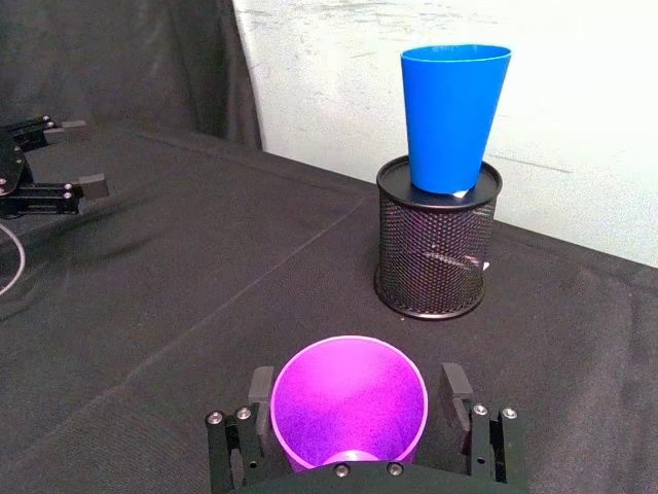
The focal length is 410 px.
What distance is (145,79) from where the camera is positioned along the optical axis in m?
0.788

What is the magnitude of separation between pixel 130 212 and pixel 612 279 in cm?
49.1

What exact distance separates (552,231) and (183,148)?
0.604m

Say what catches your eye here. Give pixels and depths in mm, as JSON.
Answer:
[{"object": "cup", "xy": [350, 407], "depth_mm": 173}]

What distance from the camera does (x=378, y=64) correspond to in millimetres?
717

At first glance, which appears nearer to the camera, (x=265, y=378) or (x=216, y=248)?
(x=265, y=378)

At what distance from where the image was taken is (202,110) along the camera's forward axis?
894mm

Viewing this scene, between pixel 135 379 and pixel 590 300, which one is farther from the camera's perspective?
pixel 590 300

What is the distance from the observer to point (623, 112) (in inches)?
20.08

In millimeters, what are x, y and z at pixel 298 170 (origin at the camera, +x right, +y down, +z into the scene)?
(-39, -103, 540)

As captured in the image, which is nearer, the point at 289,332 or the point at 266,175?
the point at 289,332

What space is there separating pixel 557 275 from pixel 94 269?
418 millimetres

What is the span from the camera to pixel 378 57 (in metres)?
0.710

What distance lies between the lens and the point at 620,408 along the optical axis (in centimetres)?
23.5

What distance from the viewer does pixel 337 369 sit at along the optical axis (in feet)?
0.551

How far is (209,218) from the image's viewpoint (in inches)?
17.68

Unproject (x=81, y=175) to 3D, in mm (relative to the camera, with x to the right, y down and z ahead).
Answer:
(-354, -104, 576)

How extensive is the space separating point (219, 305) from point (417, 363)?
16.4 centimetres
